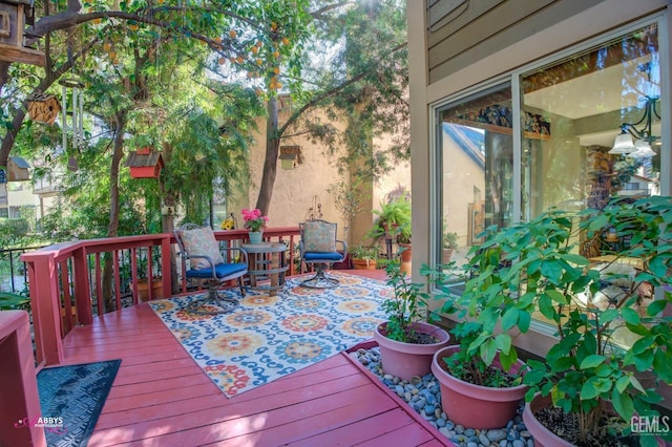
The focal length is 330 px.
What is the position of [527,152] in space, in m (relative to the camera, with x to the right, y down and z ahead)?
(1.26, -0.47, 2.21)

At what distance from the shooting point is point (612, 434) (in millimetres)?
1342

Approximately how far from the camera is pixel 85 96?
13.5ft

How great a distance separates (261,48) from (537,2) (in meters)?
2.17

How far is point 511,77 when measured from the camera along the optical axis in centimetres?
214

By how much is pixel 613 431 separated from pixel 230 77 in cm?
508

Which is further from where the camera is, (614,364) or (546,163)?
(546,163)

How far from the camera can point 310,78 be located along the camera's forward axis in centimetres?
581

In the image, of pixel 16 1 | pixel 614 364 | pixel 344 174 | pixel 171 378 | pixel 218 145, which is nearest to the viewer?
pixel 614 364

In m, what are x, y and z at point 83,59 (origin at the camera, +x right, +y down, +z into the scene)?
(-2.78, -1.81, 3.68)

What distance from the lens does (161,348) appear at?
2832 mm

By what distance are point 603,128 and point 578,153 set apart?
23 centimetres

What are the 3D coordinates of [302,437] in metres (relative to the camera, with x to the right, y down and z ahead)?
(-0.17, 1.11, 1.74)

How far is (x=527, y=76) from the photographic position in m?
2.10

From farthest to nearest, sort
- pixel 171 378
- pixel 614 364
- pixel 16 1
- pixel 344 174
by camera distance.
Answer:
1. pixel 344 174
2. pixel 171 378
3. pixel 16 1
4. pixel 614 364

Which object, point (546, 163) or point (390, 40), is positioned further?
point (390, 40)

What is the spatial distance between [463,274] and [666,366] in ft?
4.88

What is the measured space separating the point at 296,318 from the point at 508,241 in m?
2.57

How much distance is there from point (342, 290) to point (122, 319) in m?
2.65

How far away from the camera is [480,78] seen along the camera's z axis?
2.31 m

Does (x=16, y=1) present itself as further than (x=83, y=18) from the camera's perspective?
No

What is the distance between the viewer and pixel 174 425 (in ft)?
6.00

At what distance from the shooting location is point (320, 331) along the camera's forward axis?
322 cm
